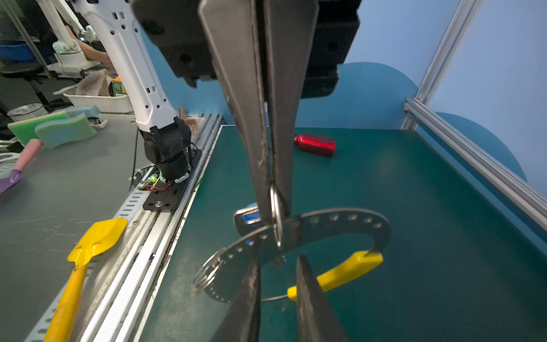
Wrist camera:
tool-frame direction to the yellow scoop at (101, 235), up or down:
Down.
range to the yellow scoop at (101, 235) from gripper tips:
40.8 cm.
